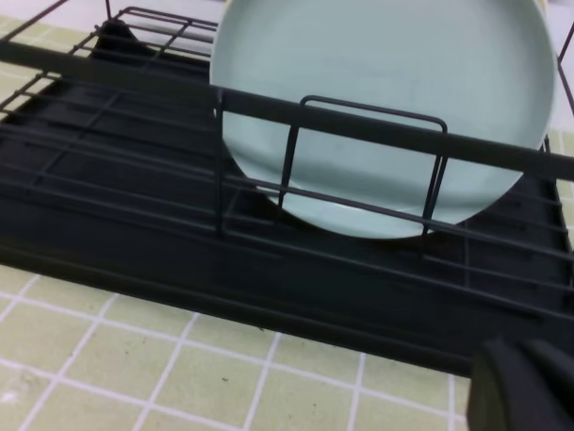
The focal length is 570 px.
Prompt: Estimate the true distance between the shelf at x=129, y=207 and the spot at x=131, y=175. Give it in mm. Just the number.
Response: 34

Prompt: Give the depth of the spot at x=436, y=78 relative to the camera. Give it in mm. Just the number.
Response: 323

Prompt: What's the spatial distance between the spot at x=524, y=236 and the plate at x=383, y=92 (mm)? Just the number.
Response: 154

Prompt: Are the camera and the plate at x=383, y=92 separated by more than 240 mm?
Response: yes

